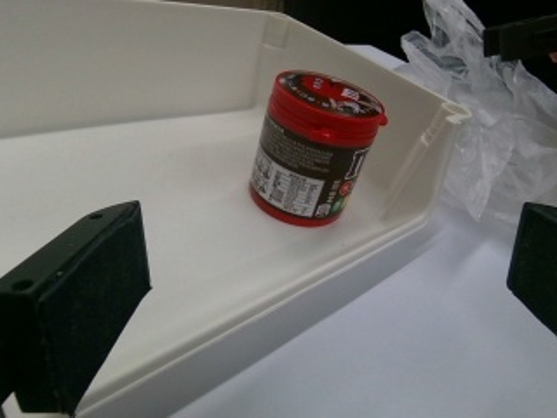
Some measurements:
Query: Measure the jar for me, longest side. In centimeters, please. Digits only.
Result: 8.9
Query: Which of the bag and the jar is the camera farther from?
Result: bag
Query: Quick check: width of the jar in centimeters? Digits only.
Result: 6.1
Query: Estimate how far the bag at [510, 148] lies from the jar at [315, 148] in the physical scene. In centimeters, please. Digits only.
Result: 13.3
